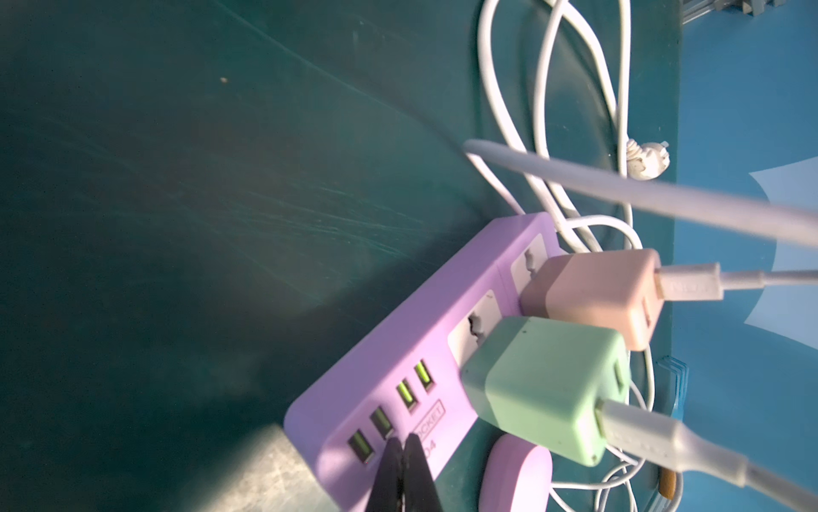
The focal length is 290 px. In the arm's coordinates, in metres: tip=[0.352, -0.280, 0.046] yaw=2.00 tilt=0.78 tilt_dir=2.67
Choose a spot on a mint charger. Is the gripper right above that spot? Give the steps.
Mint charger: pixel (544, 385)
Where the gripper would land: (393, 433)
Gap right in the image: about 0.039 m
Gap up in the image: about 0.016 m
Image right, in the arm's axes = (cos(yaw), sin(yaw)) = (cos(2.00), sin(2.00)) = (-0.416, 0.909)
Image up, in the arm's axes = (-sin(yaw), cos(yaw)) = (-0.909, -0.416)
Move = gap right * image right + gap up * image up = 0.039 * (-0.416, 0.909) + 0.016 * (-0.909, -0.416) = (-0.031, 0.029) m
Goal = tip + move = (0.352, -0.280) + (-0.031, 0.029) = (0.321, -0.251) m
Distance to move = sqrt((-0.031)^2 + 0.029^2) = 0.042 m
Lined up (within 0.02 m)? 0.042 >= 0.02, so no
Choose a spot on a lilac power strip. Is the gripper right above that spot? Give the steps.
Lilac power strip: pixel (398, 337)
Where the gripper would land: (393, 433)
Gap right in the image: about 0.010 m
Gap up in the image: about 0.027 m
Image right, in the arm's axes = (cos(yaw), sin(yaw)) = (cos(2.00), sin(2.00)) = (-0.416, 0.909)
Image up, in the arm's axes = (-sin(yaw), cos(yaw)) = (-0.909, -0.416)
Move = gap right * image right + gap up * image up = 0.010 * (-0.416, 0.909) + 0.027 * (-0.909, -0.416) = (-0.029, -0.002) m
Goal = tip + move = (0.352, -0.280) + (-0.029, -0.002) = (0.323, -0.282) m
Distance to move = sqrt((-0.029)^2 + (-0.002)^2) = 0.029 m
Lined up (within 0.02 m)? 0.029 >= 0.02, so no
